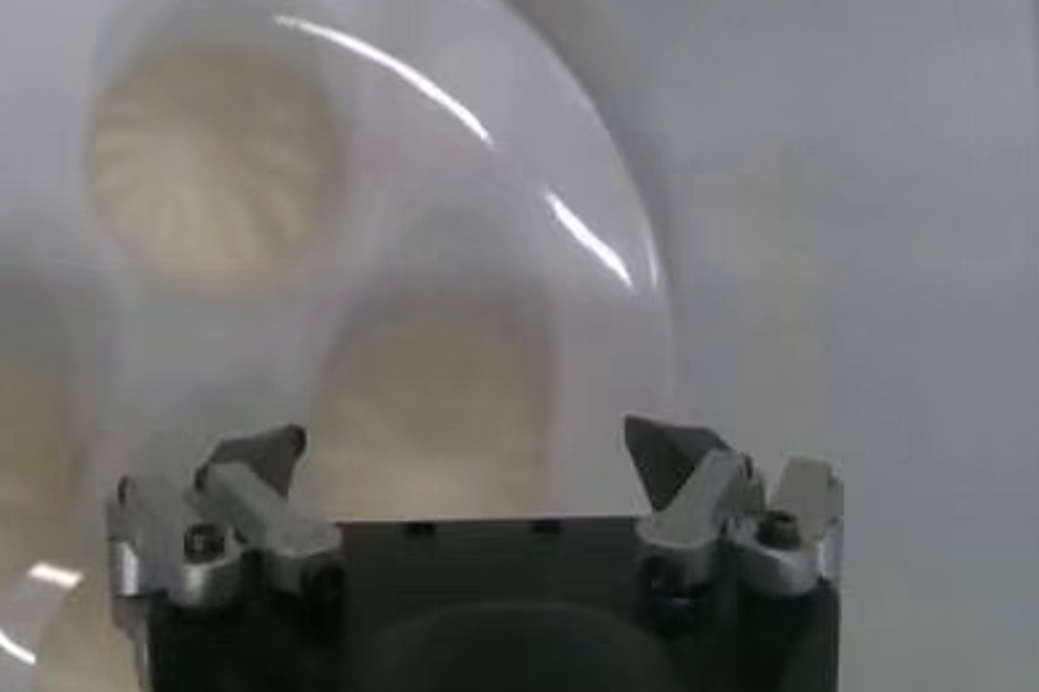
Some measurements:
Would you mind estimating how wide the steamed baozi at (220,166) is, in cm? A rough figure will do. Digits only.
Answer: 8
